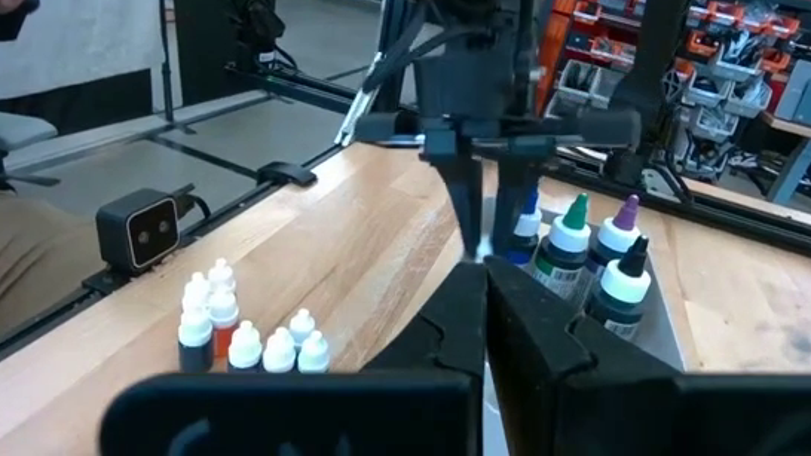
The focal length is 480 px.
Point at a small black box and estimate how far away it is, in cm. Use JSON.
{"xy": [138, 228], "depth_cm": 33.4}
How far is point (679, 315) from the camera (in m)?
0.44
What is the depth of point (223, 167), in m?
2.23
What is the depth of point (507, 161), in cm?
29.6
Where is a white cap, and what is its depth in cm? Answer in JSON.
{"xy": [312, 357], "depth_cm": 27.1}
